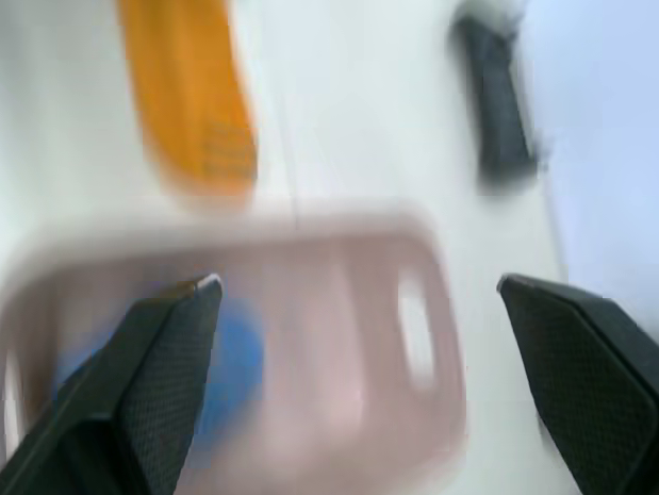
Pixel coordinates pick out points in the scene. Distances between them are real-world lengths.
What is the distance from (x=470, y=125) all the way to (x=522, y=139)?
5.7 centimetres

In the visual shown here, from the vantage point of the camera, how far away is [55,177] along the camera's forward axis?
0.23 m

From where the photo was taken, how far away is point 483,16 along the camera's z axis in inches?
17.92

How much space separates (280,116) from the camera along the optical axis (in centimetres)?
31.2

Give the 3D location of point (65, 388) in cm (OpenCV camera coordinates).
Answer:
(-3.7, 2.0, 5.9)

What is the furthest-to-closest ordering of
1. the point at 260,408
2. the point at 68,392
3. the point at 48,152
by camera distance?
the point at 260,408 → the point at 48,152 → the point at 68,392

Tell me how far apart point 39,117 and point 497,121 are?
40.8cm

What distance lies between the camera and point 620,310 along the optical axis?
0.07 m

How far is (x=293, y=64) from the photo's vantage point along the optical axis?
0.32m

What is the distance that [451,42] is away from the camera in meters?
0.45

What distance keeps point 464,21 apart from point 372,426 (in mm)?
429

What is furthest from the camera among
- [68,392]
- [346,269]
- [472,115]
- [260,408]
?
[472,115]

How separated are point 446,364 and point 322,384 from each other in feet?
0.38

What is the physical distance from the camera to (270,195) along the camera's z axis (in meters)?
0.30

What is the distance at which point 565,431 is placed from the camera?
76 millimetres

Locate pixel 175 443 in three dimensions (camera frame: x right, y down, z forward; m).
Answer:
(-0.027, 0.034, 0.071)

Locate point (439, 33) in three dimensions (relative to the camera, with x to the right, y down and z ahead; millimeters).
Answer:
(118, -230, 443)

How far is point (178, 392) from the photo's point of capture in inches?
2.87

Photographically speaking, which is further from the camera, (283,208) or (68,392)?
(283,208)

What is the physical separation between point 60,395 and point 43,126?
0.23m

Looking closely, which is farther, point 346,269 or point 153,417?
point 346,269

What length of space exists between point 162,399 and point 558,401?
7.0cm

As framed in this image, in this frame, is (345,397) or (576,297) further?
(345,397)
